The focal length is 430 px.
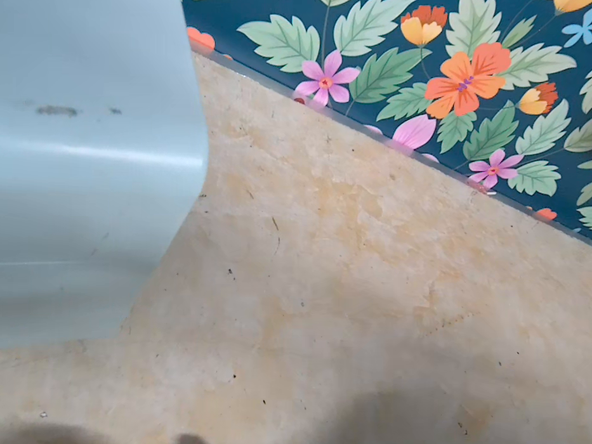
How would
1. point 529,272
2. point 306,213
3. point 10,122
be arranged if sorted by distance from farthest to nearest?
point 529,272
point 306,213
point 10,122

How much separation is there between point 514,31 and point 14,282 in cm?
45.5

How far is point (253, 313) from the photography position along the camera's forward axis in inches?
11.68

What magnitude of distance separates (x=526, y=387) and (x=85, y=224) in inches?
17.29

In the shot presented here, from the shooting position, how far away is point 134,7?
0.127 meters

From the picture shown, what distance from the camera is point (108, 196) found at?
11.5 cm

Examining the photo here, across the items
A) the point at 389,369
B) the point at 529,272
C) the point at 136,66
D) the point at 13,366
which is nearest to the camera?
the point at 136,66

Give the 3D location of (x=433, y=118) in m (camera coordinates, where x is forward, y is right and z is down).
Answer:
(0.507, 0.149, -0.104)

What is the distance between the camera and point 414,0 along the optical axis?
407 millimetres

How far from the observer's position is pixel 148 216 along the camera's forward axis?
12.9 cm

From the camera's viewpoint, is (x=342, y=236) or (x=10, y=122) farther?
(x=342, y=236)

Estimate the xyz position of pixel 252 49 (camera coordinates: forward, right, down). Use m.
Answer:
(0.431, -0.046, -0.154)

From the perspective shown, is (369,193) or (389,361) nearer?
(389,361)

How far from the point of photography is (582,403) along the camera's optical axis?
458 millimetres

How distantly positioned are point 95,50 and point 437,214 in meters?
0.415

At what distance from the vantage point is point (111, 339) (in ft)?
0.776

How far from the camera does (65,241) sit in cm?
12.7

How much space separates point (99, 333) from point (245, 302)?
10.6cm

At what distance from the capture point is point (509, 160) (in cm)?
56.2

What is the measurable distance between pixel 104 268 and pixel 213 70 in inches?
11.06

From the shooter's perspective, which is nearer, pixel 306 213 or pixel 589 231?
pixel 306 213

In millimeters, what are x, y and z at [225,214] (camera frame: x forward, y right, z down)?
(325, -56, -4)
